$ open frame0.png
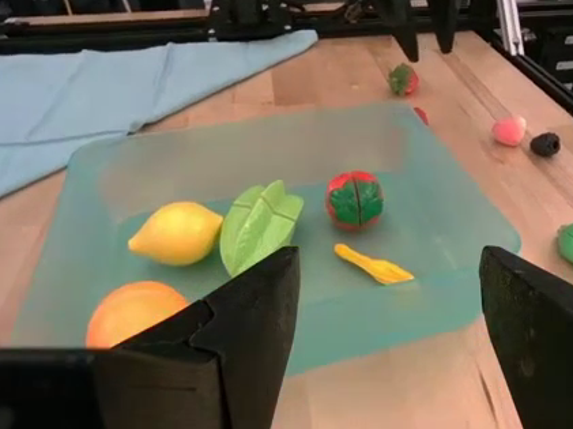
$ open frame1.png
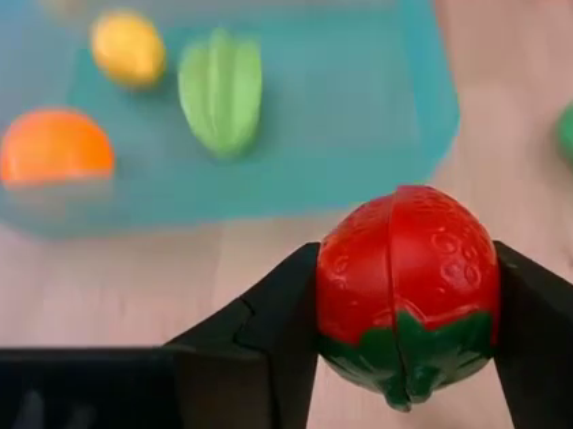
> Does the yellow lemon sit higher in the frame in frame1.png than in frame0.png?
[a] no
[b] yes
b
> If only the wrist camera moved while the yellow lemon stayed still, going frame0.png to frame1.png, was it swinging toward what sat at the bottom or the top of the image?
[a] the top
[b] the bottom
b
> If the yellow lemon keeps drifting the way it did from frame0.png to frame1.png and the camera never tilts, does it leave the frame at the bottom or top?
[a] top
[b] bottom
a
